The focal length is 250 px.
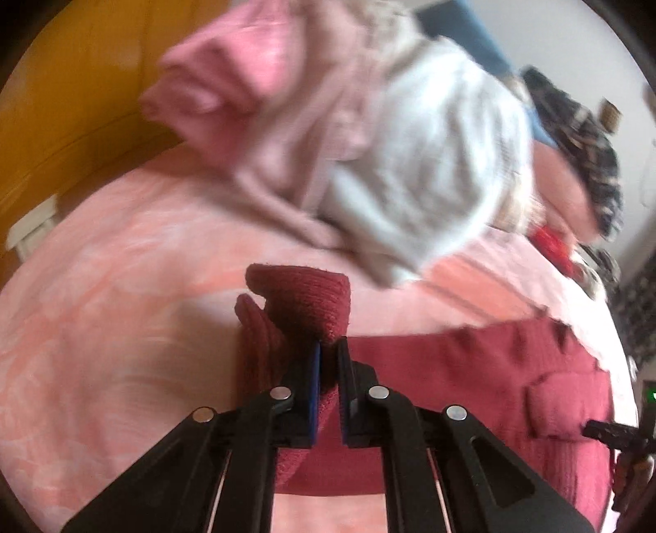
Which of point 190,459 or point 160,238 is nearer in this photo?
point 190,459

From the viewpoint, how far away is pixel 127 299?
7.49 inches

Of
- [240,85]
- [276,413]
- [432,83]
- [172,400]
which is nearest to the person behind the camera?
[276,413]

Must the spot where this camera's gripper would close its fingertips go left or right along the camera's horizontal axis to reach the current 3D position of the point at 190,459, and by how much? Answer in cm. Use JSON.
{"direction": "left", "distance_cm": 3.4}

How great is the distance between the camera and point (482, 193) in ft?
0.83

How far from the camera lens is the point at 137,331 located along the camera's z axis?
176 millimetres

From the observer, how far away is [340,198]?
11.47 inches

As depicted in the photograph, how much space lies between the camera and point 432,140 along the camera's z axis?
25.9 centimetres

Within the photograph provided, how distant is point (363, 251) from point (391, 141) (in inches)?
5.68

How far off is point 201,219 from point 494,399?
40.3 cm

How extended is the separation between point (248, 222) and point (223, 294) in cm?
11.2

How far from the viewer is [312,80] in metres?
0.21

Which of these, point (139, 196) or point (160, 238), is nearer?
point (160, 238)

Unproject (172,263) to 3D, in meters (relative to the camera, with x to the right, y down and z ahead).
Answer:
(-0.164, -0.017, 0.232)

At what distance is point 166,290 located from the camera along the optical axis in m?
0.21

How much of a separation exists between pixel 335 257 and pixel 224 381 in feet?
0.61

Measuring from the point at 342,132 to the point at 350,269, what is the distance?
0.16 meters

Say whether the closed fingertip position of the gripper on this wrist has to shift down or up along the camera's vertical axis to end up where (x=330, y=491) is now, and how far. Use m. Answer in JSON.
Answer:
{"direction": "down", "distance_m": 0.120}

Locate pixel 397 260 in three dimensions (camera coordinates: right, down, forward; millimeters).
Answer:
(82, -22, 282)

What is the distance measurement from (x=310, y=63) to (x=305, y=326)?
28.7 centimetres

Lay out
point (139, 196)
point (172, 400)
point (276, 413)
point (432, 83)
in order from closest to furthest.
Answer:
point (276, 413) < point (172, 400) < point (432, 83) < point (139, 196)

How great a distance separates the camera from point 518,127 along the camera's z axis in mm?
257

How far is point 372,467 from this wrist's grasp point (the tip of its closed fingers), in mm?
116

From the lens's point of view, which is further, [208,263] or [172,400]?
[208,263]

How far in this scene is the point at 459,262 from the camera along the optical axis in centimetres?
36.4

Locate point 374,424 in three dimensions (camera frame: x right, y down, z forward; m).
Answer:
(0.014, 0.043, 0.065)

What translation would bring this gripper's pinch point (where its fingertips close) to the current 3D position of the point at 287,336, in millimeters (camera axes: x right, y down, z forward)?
(-21, -4, 1)
